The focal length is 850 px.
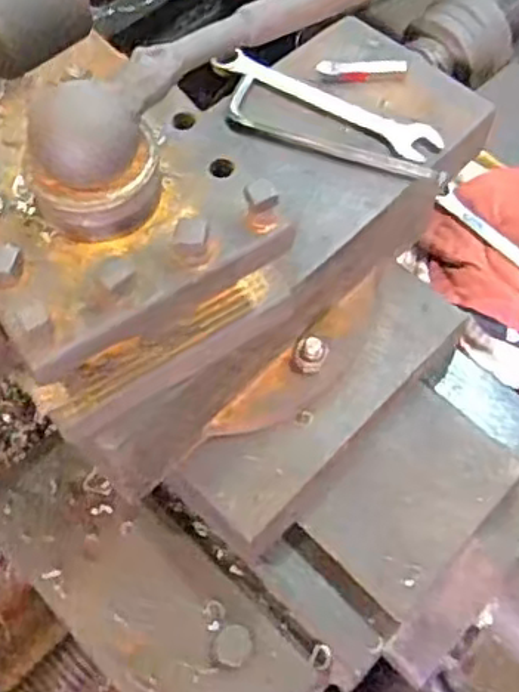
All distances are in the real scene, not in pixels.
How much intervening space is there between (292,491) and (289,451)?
2.4 cm

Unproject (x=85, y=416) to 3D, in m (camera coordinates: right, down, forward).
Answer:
(-0.085, 0.033, 0.429)

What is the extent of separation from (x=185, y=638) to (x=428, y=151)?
1.104 ft

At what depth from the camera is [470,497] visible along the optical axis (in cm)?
55.1

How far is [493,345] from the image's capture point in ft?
2.048

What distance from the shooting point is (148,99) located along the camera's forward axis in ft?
1.204

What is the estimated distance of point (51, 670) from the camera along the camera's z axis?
68.9 cm

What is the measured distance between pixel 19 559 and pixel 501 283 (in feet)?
1.259

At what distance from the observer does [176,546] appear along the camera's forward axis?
57.2 centimetres

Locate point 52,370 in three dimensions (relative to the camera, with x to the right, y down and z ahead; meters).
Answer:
(-0.089, 0.009, 0.376)

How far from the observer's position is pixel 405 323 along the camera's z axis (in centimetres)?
57.4

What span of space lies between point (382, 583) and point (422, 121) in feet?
0.949

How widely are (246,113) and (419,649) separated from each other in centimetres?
35.0

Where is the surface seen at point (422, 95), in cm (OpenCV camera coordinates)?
(11.1, -17.1, 55.6)

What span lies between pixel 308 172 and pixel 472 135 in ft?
0.367

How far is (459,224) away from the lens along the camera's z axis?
662 millimetres

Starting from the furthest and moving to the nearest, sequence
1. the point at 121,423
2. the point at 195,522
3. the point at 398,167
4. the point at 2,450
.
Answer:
the point at 2,450, the point at 195,522, the point at 398,167, the point at 121,423

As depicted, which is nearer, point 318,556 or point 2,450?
point 318,556

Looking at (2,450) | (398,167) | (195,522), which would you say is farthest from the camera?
(2,450)

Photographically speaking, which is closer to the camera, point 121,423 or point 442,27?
point 121,423

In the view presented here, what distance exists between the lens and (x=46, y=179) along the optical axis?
376 mm

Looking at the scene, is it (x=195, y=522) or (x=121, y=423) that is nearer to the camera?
(x=121, y=423)

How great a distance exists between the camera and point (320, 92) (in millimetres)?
549
